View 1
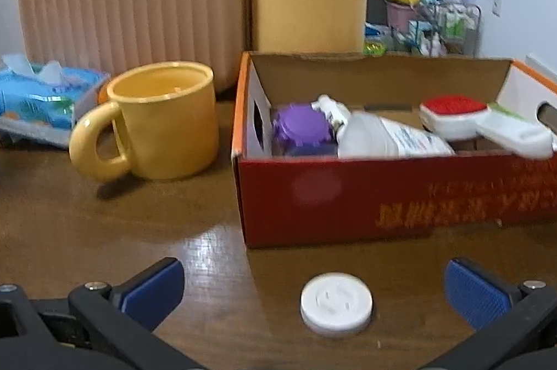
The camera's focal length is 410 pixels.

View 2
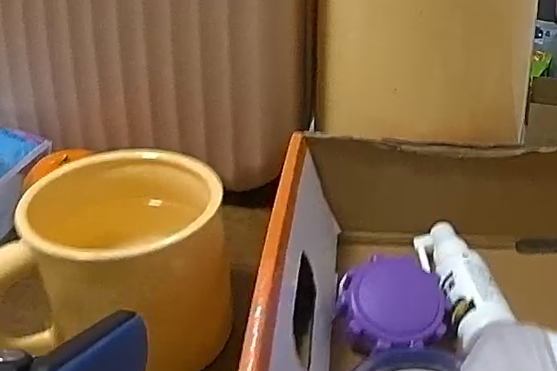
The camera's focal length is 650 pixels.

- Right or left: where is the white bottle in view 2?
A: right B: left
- A: right
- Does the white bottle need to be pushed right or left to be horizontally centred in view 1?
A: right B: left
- B: left
